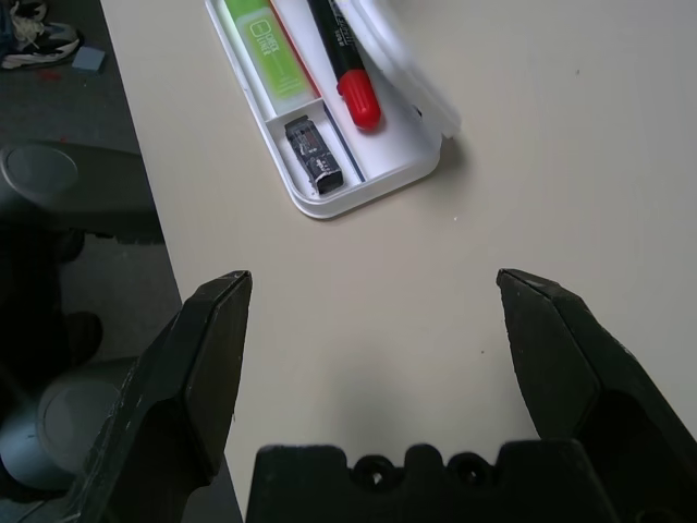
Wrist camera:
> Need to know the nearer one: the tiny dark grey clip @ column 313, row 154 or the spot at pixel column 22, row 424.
the tiny dark grey clip @ column 313, row 154
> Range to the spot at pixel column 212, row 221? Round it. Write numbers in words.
nine inches
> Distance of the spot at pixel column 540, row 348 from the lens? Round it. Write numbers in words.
four inches
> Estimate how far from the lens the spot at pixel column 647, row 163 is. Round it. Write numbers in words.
nine inches
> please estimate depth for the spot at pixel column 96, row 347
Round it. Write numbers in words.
thirty-eight inches
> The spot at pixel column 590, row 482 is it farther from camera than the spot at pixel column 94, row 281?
no
